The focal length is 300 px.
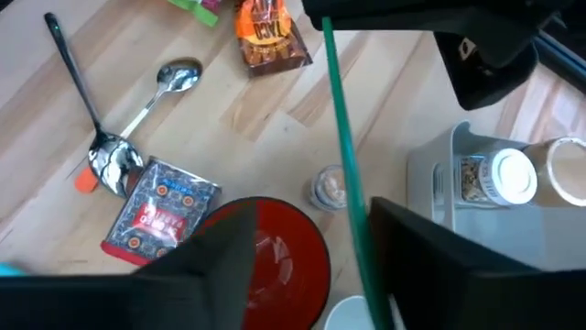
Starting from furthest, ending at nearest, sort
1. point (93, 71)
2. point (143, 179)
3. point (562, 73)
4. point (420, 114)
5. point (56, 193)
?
point (562, 73) → point (420, 114) → point (93, 71) → point (56, 193) → point (143, 179)

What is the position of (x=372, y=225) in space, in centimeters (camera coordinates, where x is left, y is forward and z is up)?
(-2.8, 10.2, -2.2)

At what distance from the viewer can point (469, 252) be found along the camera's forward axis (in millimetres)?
65

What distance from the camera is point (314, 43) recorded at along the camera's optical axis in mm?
350

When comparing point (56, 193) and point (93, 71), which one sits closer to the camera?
point (56, 193)

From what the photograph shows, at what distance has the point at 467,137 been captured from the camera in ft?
0.955

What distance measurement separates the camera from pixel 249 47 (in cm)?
31.4

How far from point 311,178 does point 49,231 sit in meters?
0.242

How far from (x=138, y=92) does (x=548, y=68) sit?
1.763ft

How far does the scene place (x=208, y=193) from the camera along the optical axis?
246 millimetres

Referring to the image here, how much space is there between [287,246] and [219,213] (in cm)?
6.8

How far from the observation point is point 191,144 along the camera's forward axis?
29.7 centimetres

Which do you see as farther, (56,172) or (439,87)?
(439,87)

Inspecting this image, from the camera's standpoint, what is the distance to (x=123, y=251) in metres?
0.224

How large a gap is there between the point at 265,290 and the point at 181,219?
0.297 feet

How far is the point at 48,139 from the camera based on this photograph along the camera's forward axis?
271 mm

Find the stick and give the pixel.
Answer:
[346,147]

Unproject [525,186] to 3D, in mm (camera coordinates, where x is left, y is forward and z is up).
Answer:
(-183, 232, -19)
